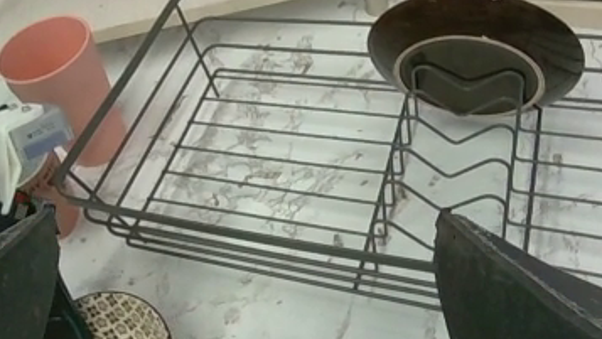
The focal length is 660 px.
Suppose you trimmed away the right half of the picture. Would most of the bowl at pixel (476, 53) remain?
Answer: no
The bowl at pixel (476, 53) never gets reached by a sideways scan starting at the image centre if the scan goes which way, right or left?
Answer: left
